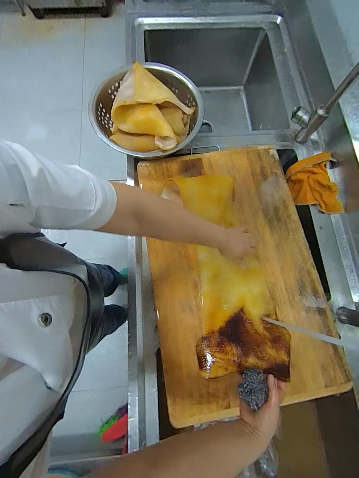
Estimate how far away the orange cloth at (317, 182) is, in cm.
58.4
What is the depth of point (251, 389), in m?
0.341
